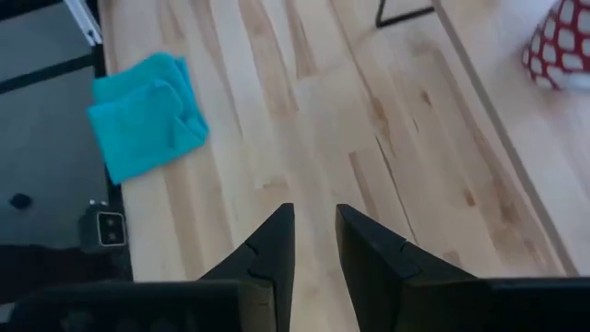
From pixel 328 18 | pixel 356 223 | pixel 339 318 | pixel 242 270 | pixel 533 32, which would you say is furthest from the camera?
pixel 328 18

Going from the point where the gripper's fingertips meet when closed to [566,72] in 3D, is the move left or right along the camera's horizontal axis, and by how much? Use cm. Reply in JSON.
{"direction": "right", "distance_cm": 19.4}

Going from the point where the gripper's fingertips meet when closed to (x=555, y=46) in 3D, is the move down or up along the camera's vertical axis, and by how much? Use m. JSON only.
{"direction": "up", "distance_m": 0.106}

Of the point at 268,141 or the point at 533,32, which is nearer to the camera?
the point at 533,32

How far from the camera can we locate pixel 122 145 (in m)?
0.425

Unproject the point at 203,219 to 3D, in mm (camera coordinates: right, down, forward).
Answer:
(-122, 72, 405)

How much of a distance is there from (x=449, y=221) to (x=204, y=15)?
0.480 metres

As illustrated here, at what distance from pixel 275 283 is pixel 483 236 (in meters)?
0.396

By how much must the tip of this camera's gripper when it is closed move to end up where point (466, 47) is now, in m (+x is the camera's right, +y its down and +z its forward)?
(0.146, -0.126, 0.161)

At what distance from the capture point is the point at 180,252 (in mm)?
397

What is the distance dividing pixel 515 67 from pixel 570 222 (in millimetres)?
134

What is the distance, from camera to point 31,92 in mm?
1462

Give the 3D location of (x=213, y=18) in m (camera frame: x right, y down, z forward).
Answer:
(-0.131, -0.239, 0.485)

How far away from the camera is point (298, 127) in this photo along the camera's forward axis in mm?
424

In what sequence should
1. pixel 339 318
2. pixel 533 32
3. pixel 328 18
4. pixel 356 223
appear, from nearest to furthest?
1. pixel 356 223
2. pixel 533 32
3. pixel 339 318
4. pixel 328 18

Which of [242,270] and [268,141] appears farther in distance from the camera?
[268,141]

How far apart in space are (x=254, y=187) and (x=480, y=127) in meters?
0.314

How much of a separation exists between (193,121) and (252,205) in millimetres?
144

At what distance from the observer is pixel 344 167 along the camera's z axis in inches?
15.91

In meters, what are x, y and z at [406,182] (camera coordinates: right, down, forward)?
(0.146, 0.021, 0.391)

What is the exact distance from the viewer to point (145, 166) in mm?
419

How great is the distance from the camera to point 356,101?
425 millimetres

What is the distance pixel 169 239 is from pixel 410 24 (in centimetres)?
46.5

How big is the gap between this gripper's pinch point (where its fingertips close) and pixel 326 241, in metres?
0.286

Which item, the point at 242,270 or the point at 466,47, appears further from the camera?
the point at 466,47

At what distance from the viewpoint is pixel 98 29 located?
0.497 m

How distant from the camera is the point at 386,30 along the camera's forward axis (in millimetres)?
449
